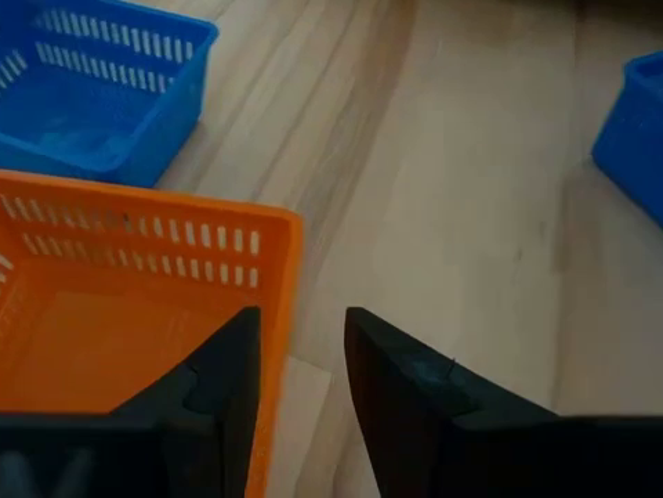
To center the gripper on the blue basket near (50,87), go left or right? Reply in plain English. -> From what I can see, left.
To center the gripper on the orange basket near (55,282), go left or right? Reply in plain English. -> From what I can see, left.
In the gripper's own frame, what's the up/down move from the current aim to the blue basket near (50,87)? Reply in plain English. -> Approximately 58 millimetres up.
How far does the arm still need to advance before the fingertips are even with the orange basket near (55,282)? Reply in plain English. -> 106 millimetres ahead.
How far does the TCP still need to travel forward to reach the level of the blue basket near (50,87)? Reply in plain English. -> Approximately 216 millimetres.
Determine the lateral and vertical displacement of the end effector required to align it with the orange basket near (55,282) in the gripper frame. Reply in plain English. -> It's 117 millimetres left and 34 millimetres down in the gripper's frame.
